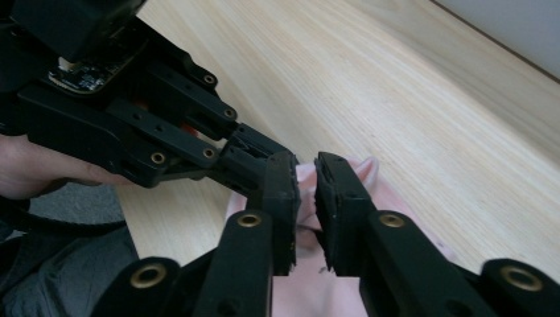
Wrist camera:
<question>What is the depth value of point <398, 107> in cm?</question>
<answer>Estimated at 17.7 centimeters.</answer>
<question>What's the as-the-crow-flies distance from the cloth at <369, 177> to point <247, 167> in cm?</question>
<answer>They're about 6.6 centimeters apart.</answer>
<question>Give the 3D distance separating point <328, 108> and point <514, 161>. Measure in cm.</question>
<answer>The distance is about 10.5 centimeters.</answer>
